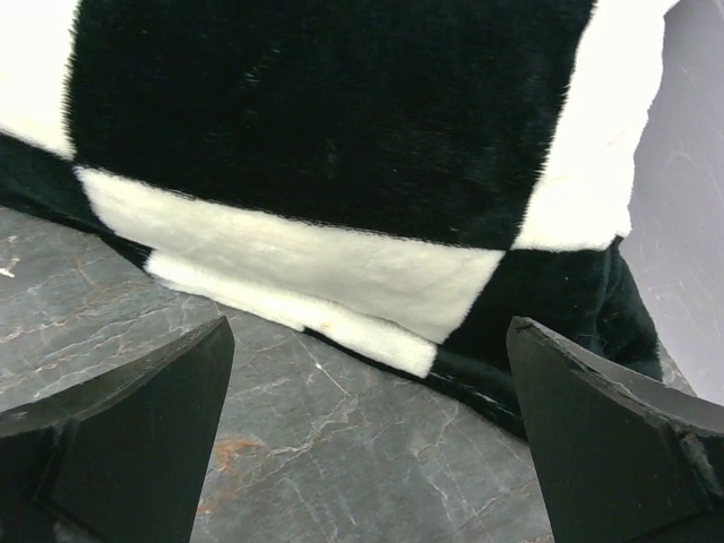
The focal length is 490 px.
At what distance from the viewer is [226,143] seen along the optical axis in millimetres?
168

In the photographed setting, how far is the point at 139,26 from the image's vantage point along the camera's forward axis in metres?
0.154

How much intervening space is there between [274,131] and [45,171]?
3.81 inches

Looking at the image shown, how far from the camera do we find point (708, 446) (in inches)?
2.36

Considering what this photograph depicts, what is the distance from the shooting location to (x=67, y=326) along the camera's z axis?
0.224 metres

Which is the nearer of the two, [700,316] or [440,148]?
[440,148]

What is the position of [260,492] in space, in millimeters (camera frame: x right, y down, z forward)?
(-41, 90, 199)

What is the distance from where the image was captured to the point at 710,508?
6.0cm

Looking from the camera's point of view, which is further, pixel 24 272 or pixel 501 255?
pixel 24 272

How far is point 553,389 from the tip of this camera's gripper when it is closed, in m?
0.057

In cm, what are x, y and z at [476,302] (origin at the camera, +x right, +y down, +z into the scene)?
(4.9, 1.3, 20.8)

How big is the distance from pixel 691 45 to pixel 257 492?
0.349 metres

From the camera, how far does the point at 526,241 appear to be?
0.623ft

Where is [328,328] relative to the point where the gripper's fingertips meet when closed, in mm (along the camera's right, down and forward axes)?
(-18, 11, 90)

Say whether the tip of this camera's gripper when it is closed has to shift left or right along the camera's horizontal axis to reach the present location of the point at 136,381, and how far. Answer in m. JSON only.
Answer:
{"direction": "left", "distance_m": 0.046}

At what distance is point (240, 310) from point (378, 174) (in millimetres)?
115

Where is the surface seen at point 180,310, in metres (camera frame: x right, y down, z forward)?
(-0.089, 0.019, 0.241)

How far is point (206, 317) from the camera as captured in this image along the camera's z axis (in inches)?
9.51

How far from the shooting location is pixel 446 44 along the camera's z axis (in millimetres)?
157

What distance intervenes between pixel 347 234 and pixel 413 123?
0.155 ft

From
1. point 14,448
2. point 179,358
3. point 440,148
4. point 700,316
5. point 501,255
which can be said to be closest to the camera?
point 14,448

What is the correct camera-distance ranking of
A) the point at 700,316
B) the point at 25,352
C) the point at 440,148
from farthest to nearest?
the point at 700,316, the point at 25,352, the point at 440,148

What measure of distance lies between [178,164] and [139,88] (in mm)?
27

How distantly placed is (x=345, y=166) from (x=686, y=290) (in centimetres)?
26.7

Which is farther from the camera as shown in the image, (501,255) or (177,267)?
(177,267)

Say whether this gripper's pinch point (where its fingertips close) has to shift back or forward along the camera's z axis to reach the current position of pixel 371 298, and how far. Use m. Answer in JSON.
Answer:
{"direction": "forward", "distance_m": 0.065}

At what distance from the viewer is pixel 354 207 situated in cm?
17.8
